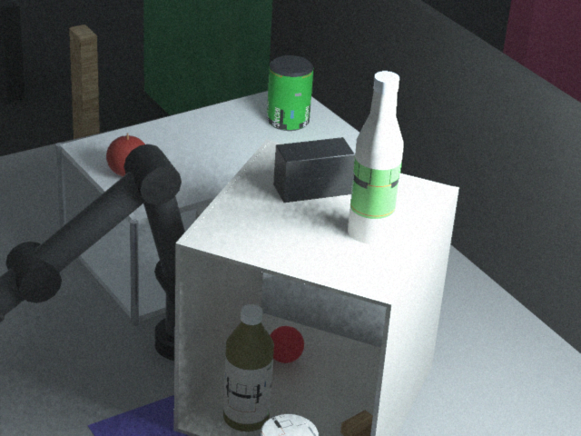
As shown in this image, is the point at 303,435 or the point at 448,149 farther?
the point at 448,149

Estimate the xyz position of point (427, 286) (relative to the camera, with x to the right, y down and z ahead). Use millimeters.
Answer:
(189, 95, 1817)

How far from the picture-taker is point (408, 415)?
6.357ft

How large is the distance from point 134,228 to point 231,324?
207 millimetres

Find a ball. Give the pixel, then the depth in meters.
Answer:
(287, 344), 1.974 meters

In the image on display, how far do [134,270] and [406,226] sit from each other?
47.5 cm

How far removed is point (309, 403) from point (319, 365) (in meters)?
0.09

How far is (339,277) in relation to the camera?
5.442ft

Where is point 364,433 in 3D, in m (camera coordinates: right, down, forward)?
(0.105, 0.307, 1.870)

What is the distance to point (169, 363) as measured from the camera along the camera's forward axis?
6.578ft

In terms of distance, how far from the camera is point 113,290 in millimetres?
2134

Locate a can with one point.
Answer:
(290, 93)

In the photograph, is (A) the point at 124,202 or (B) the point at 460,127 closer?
(A) the point at 124,202

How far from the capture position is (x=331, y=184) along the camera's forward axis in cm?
180.4

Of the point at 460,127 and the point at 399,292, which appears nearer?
the point at 399,292

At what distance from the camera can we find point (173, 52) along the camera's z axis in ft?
12.67

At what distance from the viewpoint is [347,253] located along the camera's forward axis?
5.588 ft

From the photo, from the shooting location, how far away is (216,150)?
7.106 feet

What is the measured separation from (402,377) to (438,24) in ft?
2.19
